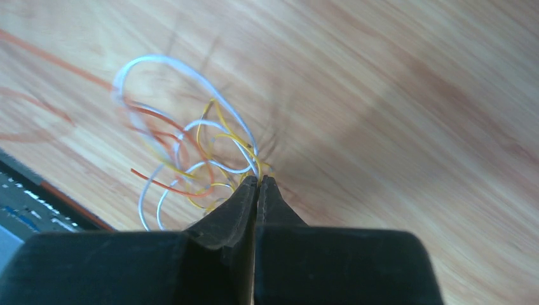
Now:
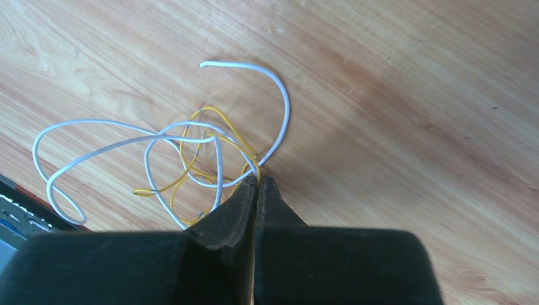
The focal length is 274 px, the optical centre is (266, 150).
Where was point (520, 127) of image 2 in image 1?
out of view
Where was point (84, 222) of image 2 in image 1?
[113, 222]
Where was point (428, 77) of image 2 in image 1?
[523, 100]
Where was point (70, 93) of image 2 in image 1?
[129, 93]
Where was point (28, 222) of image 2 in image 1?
[50, 220]
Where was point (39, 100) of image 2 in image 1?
[93, 98]
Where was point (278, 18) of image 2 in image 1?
[375, 34]
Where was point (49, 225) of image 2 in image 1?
[74, 224]
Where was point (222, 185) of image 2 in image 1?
hidden
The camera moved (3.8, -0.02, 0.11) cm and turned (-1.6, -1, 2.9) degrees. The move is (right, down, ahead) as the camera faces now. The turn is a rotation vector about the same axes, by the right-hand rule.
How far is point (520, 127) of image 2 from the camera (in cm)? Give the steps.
In image 1: out of view, so can't triangulate
Depth ~ 9.6 cm
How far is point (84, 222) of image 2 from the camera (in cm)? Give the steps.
In image 1: (113, 222)
Lens distortion: small
Corrected for the turn = (113, 222) rotated by (1.6, 1, -2.9) degrees = (124, 221)
Shift in x = 124 - 84 = 40 px
Pixels from centre = 124 - 266 = -142 px
Depth = (focal length * move right - pixels from centre * move ahead) / shift = (274 * 3.8 - (-142) * 0.11) / 40 = (1041.2 - (-15.62)) / 40 = 1056.82 / 40 = 26.4 cm
